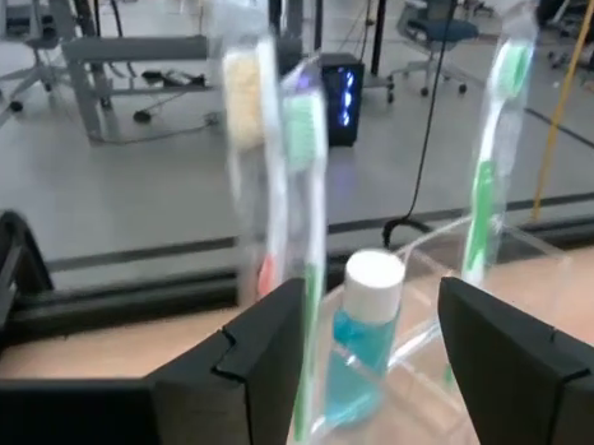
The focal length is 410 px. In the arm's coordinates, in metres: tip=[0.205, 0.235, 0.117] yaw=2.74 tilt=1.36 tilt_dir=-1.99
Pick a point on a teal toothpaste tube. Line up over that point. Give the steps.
Teal toothpaste tube: pixel (360, 330)
Spot straight below the gripper: below the picture
Gap right in the picture: about 0.007 m
Gap up in the picture: about 0.033 m
Picture right, in the arm's axes = (cos(yaw), sin(yaw)) = (cos(2.74), sin(2.74)) = (-0.920, 0.391)
Picture up, in the arm's axes = (-sin(yaw), cos(yaw)) = (-0.391, -0.920)
Move = gap right * picture right + gap up * picture up = 0.007 * (-0.920, 0.391) + 0.033 * (-0.391, -0.920) = (-0.019, -0.028) m
Target = tip + move = (0.205, 0.235) + (-0.019, -0.028) = (0.186, 0.207) m
Distance to move = sqrt((-0.019)^2 + (-0.028)^2) = 0.034 m
Already lined up (within 0.02 m)? 0.034 >= 0.02, so no
